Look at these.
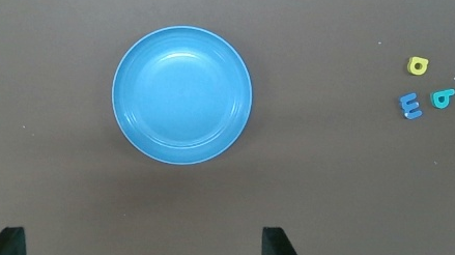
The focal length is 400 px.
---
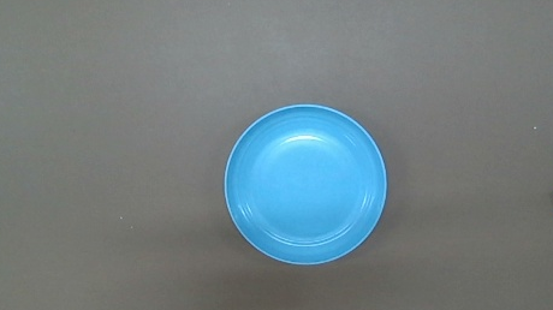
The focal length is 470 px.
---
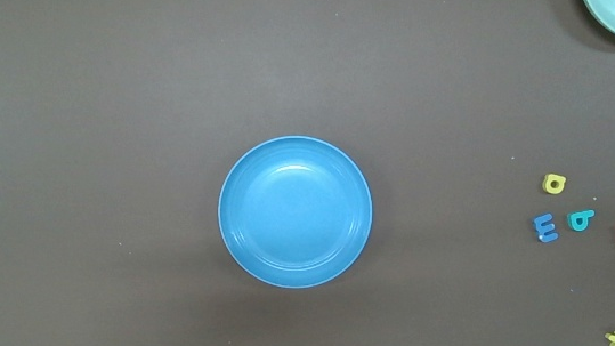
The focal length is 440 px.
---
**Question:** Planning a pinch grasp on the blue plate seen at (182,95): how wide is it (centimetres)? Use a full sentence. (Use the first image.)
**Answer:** In reality, the blue plate seen at (182,95) is 19.8 centimetres wide.

